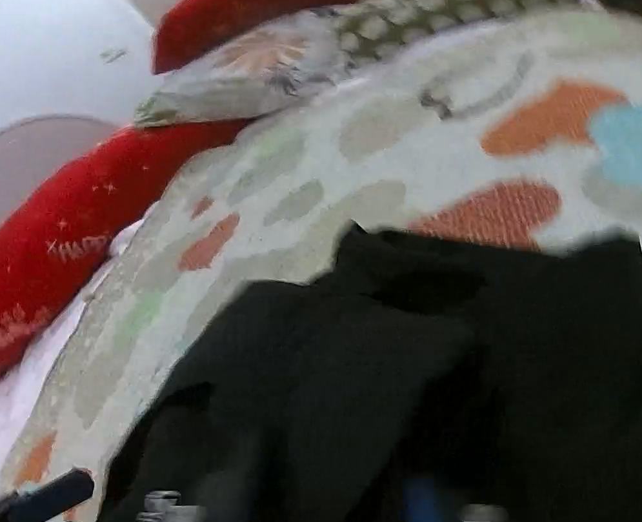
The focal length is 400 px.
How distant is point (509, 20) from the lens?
45.3 cm

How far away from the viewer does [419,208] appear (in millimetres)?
247

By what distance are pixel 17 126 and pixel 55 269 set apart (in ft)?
3.943

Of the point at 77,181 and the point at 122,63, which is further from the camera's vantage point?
the point at 122,63

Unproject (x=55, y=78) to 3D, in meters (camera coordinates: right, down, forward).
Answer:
(-1.321, -1.011, 1.548)

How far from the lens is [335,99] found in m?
0.556

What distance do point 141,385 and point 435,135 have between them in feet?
1.041

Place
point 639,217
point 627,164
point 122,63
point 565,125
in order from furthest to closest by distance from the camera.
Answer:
point 122,63
point 565,125
point 627,164
point 639,217

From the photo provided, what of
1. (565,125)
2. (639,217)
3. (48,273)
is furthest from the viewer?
(48,273)

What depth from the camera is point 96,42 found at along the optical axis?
1.762 meters

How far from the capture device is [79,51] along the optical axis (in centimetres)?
167.3

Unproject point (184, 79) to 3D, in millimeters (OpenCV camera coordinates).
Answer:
(-267, -376, 712)

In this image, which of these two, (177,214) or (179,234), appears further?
(177,214)

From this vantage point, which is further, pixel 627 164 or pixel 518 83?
pixel 518 83

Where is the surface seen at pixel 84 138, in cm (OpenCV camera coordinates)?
(-110.9, -64.1, 160.9)

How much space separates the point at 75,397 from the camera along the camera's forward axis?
374 mm

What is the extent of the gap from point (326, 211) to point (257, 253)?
0.068 meters

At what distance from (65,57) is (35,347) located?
5.651 feet

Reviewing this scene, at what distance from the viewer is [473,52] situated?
1.372ft

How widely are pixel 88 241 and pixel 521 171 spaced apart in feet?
2.636

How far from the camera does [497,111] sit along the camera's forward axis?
0.279 m

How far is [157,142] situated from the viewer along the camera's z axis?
2.461 ft
